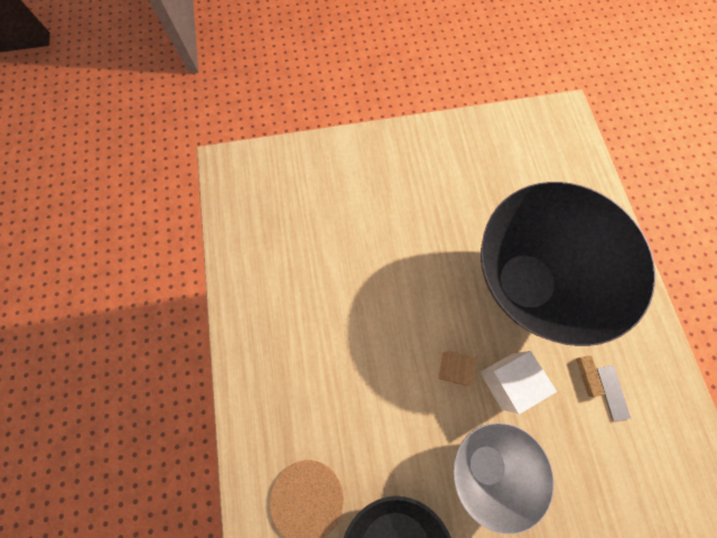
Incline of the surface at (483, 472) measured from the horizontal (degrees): 0
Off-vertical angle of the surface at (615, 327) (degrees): 19
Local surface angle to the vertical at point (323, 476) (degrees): 90
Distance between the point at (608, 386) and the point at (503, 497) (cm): 20.8
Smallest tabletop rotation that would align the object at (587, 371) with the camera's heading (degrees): 11
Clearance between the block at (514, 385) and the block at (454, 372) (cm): 1.7
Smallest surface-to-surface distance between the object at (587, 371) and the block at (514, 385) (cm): 6.7
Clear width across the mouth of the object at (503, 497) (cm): 11.2
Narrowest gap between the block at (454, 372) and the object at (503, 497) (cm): 4.6
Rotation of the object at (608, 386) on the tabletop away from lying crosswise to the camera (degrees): 82
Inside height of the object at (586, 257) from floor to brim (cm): 10.8
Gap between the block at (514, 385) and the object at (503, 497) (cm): 1.5
